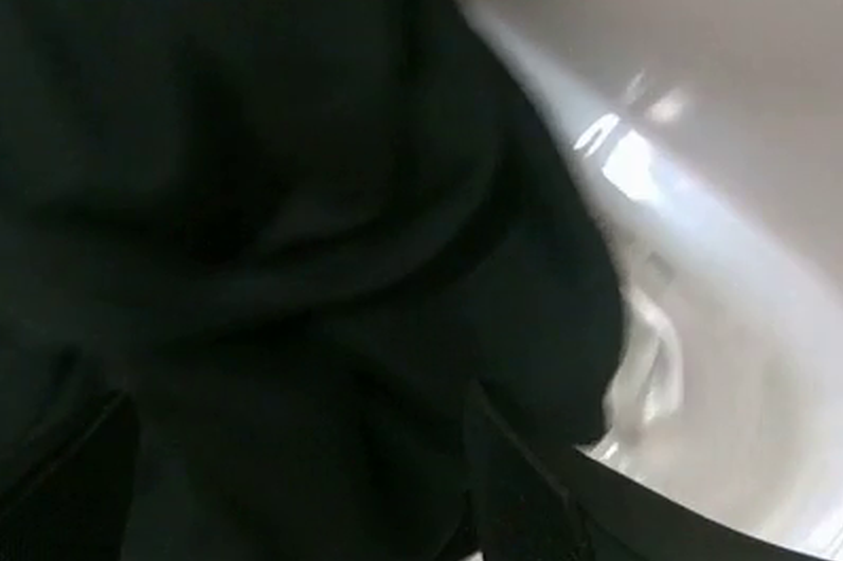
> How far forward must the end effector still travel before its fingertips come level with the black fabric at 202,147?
The approach-axis offset between the TCP and the black fabric at 202,147 is 3cm.
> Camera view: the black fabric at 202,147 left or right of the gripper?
Aligning the TCP with the black fabric at 202,147 requires a shift to the left.
